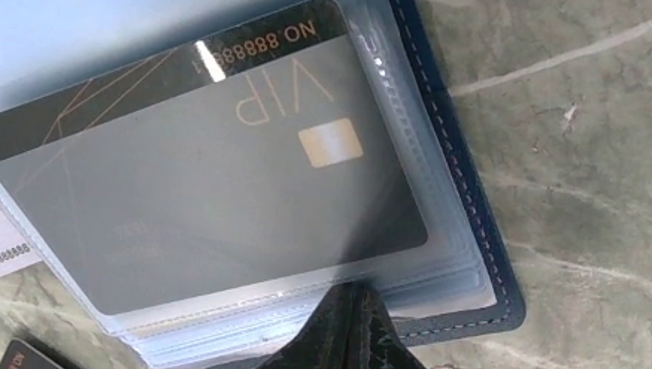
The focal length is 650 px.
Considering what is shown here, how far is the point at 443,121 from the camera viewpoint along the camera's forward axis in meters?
0.126

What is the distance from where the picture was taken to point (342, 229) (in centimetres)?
13.5

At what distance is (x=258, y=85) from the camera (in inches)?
4.88

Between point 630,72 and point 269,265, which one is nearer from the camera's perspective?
point 630,72

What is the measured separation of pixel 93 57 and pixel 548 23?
0.284ft

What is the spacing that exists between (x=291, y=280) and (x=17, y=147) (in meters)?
0.064

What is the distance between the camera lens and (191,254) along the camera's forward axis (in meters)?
0.146

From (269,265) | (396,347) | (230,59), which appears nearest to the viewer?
(396,347)

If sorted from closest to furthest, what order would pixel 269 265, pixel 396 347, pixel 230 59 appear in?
pixel 396 347 → pixel 230 59 → pixel 269 265

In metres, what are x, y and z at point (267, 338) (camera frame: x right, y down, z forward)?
(-0.014, 0.038, 0.157)

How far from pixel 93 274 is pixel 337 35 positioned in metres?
0.082

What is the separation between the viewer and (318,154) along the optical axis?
128 millimetres

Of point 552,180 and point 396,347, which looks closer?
point 396,347

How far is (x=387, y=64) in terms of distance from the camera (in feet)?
0.389

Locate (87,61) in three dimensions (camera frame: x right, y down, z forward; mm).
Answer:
(-46, -23, 131)

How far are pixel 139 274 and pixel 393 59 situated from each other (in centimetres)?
7.8

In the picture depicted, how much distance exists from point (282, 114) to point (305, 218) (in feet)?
0.076

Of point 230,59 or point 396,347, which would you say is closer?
point 396,347

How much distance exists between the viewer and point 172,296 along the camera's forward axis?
0.154 m

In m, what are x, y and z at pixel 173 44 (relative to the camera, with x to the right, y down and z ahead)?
(-0.028, -0.026, 0.125)

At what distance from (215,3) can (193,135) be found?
26 millimetres

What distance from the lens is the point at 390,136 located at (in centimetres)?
12.3

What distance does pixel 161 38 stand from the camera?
126mm
